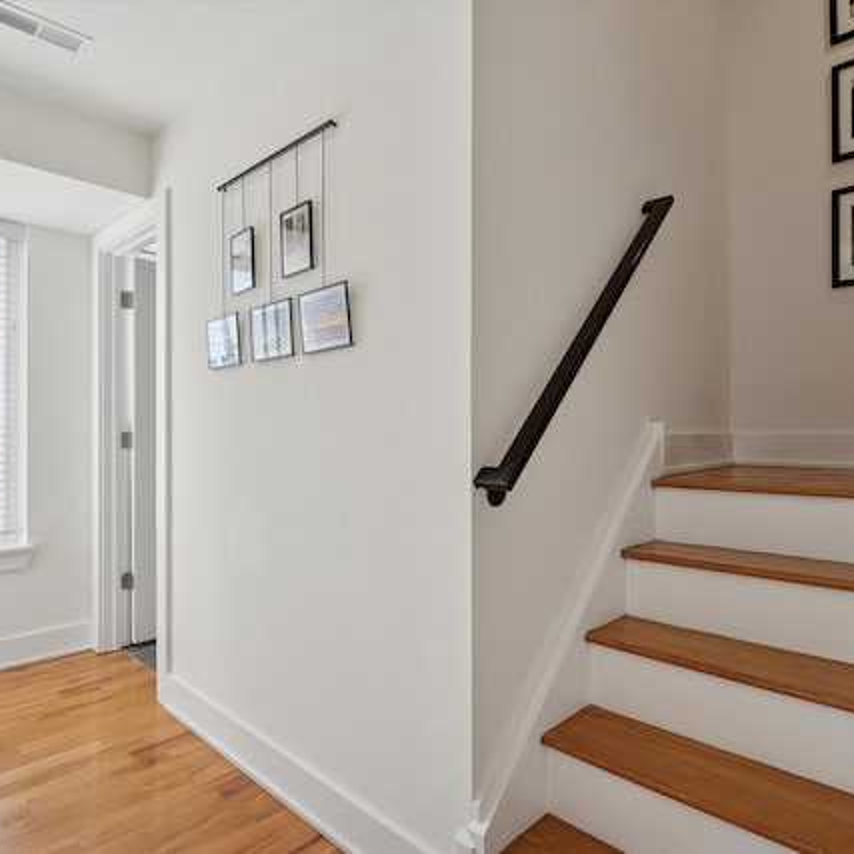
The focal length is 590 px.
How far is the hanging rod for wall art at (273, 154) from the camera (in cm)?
195.6
